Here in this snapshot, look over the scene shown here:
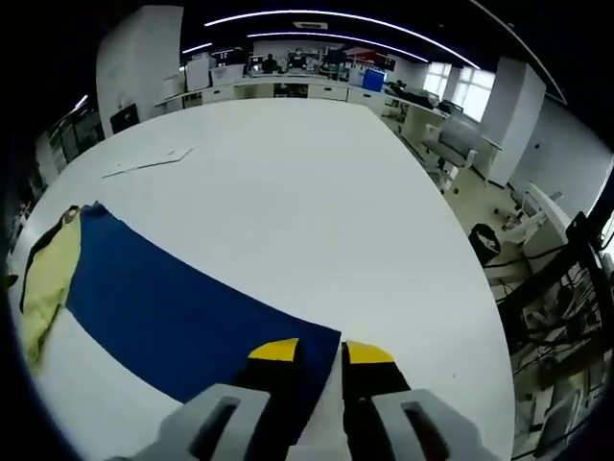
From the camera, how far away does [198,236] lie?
7.25 inches

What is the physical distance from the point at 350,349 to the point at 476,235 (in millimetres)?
1342

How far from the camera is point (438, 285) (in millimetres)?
174

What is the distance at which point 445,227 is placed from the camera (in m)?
0.23

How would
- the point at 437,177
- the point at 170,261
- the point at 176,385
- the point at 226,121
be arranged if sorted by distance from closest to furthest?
the point at 176,385
the point at 170,261
the point at 226,121
the point at 437,177

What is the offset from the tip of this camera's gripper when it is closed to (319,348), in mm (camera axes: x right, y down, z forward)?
(-9, 10, -9)

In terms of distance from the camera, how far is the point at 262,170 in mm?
272

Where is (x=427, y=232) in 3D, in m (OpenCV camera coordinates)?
(0.135, -0.015, 0.222)

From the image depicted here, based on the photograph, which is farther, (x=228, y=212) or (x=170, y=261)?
(x=228, y=212)

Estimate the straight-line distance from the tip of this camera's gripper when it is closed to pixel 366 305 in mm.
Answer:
41

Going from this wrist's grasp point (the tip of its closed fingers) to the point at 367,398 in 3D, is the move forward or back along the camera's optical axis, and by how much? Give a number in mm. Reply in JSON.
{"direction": "back", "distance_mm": 70}

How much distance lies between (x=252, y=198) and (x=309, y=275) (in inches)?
4.82

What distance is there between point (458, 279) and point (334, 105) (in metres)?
0.77

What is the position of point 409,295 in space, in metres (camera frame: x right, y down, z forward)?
(0.083, 0.045, 0.165)

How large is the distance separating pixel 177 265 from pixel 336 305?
14.8 cm

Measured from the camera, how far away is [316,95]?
5.220ft

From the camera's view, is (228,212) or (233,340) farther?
(228,212)

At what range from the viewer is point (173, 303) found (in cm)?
13.2

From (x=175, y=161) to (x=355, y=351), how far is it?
41.2cm

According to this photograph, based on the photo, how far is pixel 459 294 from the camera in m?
0.17

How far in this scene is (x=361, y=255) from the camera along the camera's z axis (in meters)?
0.19

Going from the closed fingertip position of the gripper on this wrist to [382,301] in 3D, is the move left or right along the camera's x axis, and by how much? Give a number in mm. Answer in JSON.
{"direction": "right", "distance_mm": 44}

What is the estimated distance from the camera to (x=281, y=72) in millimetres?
3306

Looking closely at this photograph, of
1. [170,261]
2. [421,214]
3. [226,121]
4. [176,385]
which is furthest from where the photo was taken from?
[226,121]

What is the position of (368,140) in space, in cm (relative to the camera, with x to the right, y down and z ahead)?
(11.7, -23.6, 40.2)

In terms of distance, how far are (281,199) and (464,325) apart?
242 mm

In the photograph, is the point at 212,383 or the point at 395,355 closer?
the point at 212,383
